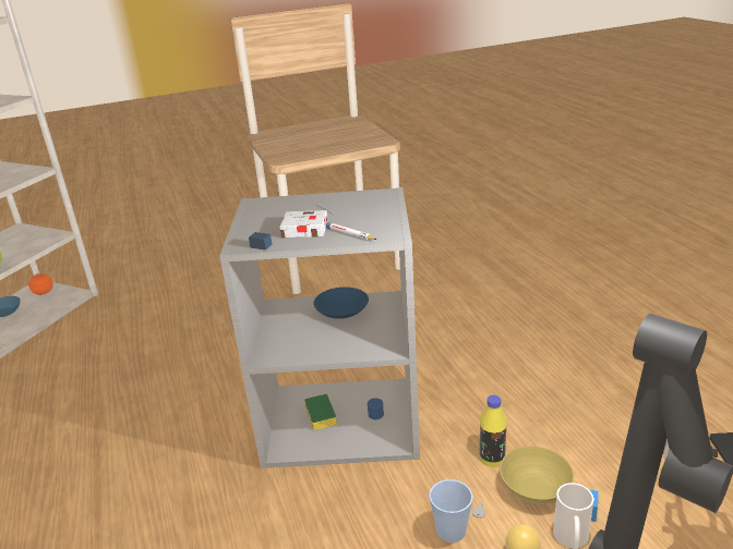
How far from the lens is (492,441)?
4.924 ft

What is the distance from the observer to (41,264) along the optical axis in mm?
2622

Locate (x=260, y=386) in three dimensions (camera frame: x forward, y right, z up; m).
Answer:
(1.562, -0.248, -0.261)

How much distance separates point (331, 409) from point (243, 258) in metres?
0.544

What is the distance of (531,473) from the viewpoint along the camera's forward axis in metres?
1.508

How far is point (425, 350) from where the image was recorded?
1953mm

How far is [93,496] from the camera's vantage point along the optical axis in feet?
5.042

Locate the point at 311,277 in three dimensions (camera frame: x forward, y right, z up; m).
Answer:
(2.384, -0.196, -0.010)

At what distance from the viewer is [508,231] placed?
260.1cm

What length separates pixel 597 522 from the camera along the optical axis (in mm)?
1387

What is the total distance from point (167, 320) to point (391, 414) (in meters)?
0.891

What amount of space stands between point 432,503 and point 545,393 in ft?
1.832

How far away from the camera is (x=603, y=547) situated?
1.181 metres

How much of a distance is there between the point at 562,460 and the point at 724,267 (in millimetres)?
1171

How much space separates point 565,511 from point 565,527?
0.043m

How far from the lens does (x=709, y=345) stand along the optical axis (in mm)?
1884

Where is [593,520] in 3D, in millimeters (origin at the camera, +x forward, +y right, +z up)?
(1386, 467, -506)
